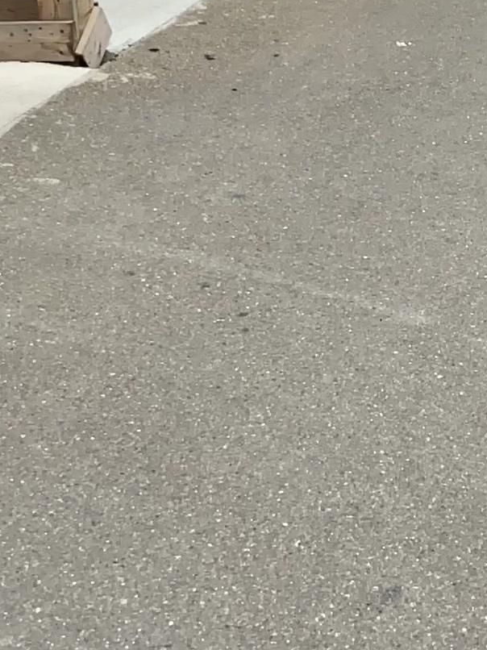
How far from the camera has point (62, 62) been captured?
4109 mm

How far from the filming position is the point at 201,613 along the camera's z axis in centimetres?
196

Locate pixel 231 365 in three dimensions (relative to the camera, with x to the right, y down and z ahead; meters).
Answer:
(-0.02, 0.08, 2.56)

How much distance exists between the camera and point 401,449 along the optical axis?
2.32 m

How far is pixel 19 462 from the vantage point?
2.28 meters

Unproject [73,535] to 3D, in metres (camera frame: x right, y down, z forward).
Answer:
(-0.27, 0.34, 2.11)

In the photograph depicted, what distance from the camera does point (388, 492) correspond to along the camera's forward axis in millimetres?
2212

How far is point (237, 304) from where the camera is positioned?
276cm

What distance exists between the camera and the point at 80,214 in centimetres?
313

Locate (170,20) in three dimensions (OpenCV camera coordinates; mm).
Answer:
(-255, -1066, 4448)

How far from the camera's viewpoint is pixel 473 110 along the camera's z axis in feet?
12.4

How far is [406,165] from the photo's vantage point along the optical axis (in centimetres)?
342
